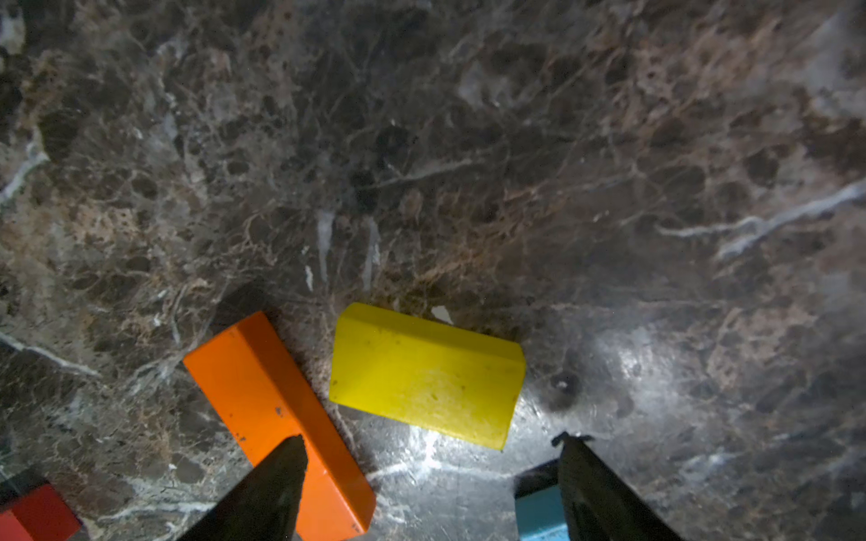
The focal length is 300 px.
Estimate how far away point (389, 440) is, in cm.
12.2
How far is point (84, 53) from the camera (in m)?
0.10
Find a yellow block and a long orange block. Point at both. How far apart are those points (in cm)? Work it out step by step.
Yellow block: at (422, 373), depth ≈ 9.6 cm
Long orange block: at (248, 376), depth ≈ 10.7 cm
Offset in the image plane ≈ 6.2 cm
Depth offset = 10.7 − 9.6 = 1.1 cm
Total distance = √(offset in the image plane² + depth offset²) = √(6.2² + 1.1²) = 6.3 cm
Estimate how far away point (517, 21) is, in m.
0.08
